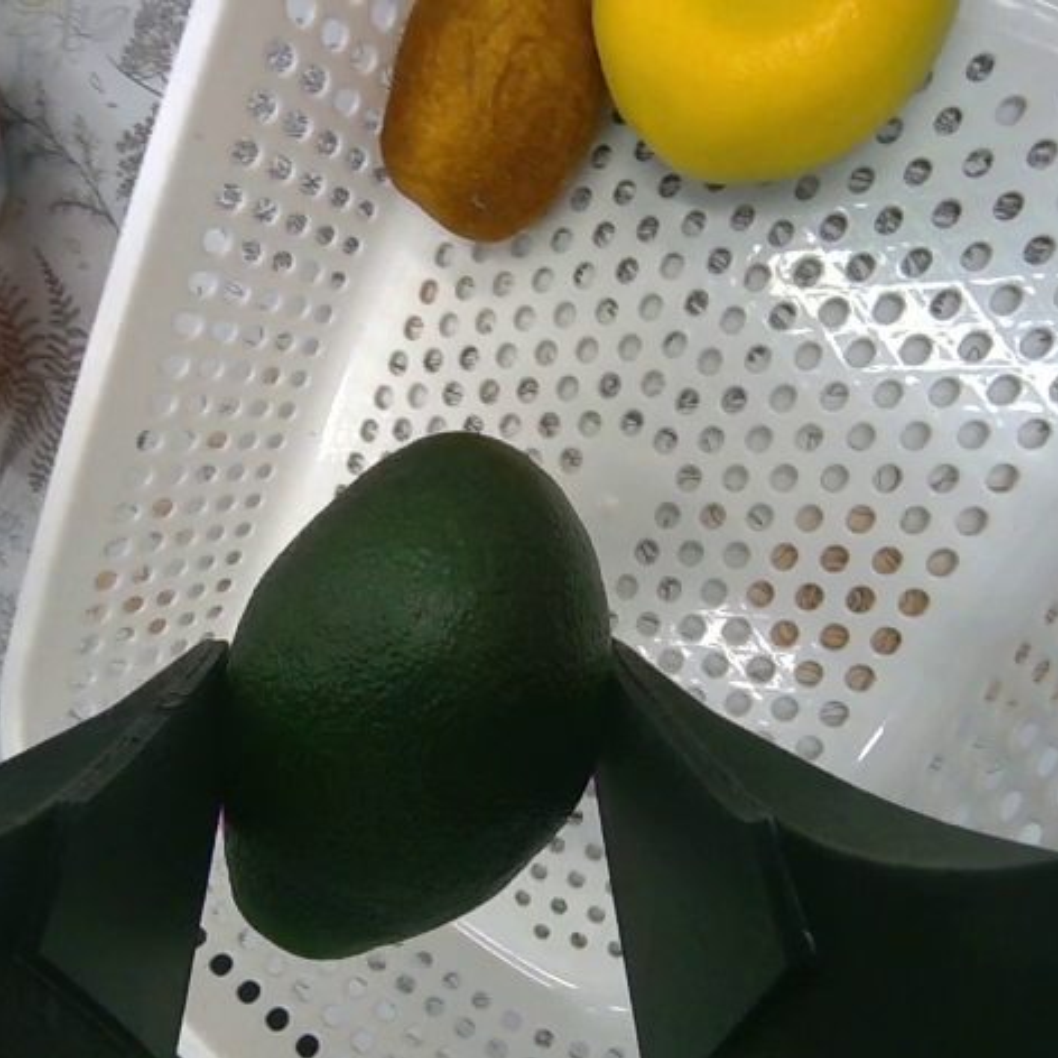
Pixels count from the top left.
To pass between the yellow lemon and the dark-green avocado without going around either, which side of the dark-green avocado should the fingers skim past, left or right? right
To slide the yellow lemon away from the dark-green avocado, which way do I push it, right or left, from the camera's view? right
At a constant speed, which of the yellow lemon or the dark-green avocado would the camera reach sooner if heading straight for it? the dark-green avocado
When painting this scene from back to front, would the yellow lemon be painted after the dark-green avocado? no
